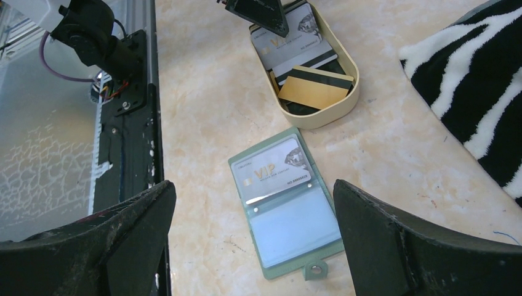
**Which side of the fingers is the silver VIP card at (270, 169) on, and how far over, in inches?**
0.6 in to the right

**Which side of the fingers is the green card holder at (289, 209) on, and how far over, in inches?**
1.5 in to the right

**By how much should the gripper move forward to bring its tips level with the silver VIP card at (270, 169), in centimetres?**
11.2 cm

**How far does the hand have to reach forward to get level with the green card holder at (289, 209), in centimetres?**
6.5 cm

